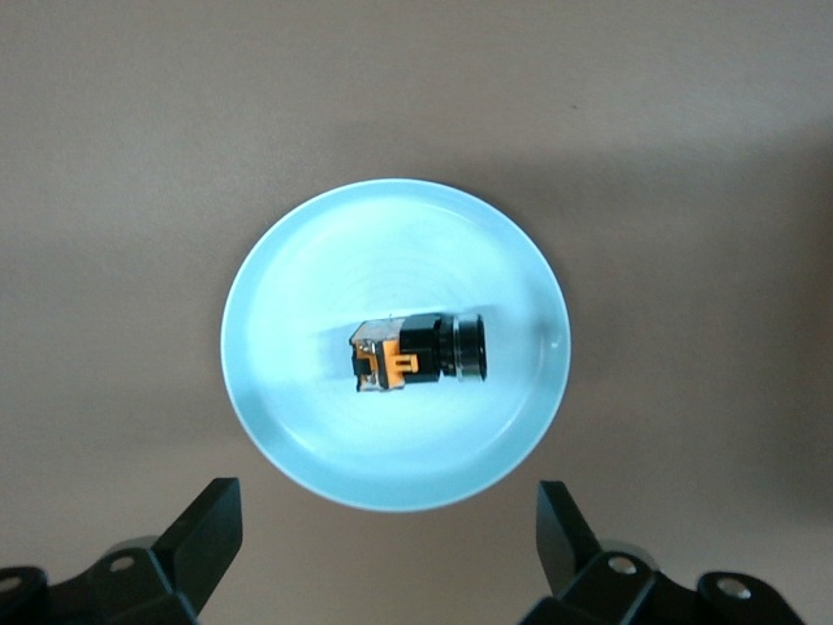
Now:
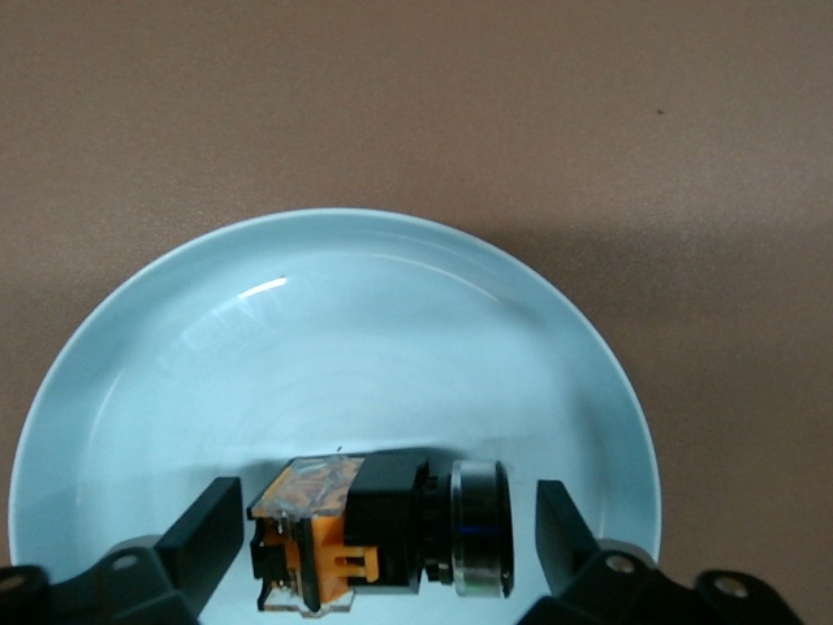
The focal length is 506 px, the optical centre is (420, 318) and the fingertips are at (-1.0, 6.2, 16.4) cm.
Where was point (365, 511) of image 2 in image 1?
[409, 339]
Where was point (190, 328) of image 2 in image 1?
[303, 249]
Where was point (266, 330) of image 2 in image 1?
[345, 249]
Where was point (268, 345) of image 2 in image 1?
[347, 257]
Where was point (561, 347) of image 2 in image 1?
[513, 249]
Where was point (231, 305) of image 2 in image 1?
[324, 235]
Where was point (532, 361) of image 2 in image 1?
[498, 259]
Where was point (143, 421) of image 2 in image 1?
[281, 302]
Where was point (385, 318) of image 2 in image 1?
[413, 238]
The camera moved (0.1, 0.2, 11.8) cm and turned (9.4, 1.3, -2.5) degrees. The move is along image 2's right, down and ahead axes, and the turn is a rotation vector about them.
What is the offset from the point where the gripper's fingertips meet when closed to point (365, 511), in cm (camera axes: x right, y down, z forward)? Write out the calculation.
Match in image 1: (409, 339)
Lens distortion: small
Without the rotation = (409, 339) rotated by (-9.4, -1.3, 2.5) degrees = (394, 423)
Disparity in y = 423 - 511 = -88 px
Pixels from centre = 423 - 318 = 105 px
Depth = (focal length * move down - pixels from centre * move ahead) / disparity = (506 * 0.2 - 105 * 11.8) / (-88) = (101.2 - 1239) / (-88) = -1137.8 / (-88) = 12.9 cm
Right of the camera = (x - centre x) * depth / focal length = (365 - 420) * 12.9 / 506 = -1.4 cm
Down from the camera = (y - centre y) * depth / focal length = (511 - 318) * 12.9 / 506 = 4.9 cm
From the fingertips = (right, down, depth) - fingertips = (-1.4, 4.9, 12.9) - (-1.0, 6.2, 16.4) = (-0.4, -1.3, -3.5) cm
Would the fingertips close on that exact spot? maybe
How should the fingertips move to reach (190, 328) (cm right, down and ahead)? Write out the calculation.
Match in image 1: (303, 249)
Lens distortion: small
Without the rotation = (303, 249) rotated by (-9.4, -1.3, 2.5) degrees = (293, 327)
Disparity in x = 293 - 190 = 103 px
Pixels from centre = 293 - 420 = -127 px
Depth = (focal length * move right - pixels from centre * move ahead) / disparity = (506 * 0.1 - (-127) * 11.8) / 103 = (50.6 - (-1498.6)) / 103 = 1549.2 / 103 = 15.0 cm
Right of the camera = (x - centre x) * depth / focal length = (190 - 420) * 15.0 / 506 = -6.8 cm
Down from the camera = (y - centre y) * depth / focal length = (328 - 318) * 15.0 / 506 = 0.3 cm
From the fingertips = (right, down, depth) - fingertips = (-6.8, 0.3, 15.0) - (-1.0, 6.2, 16.4) = (-5.8, -5.9, -1.4) cm
Would the fingertips close on that exact spot? no
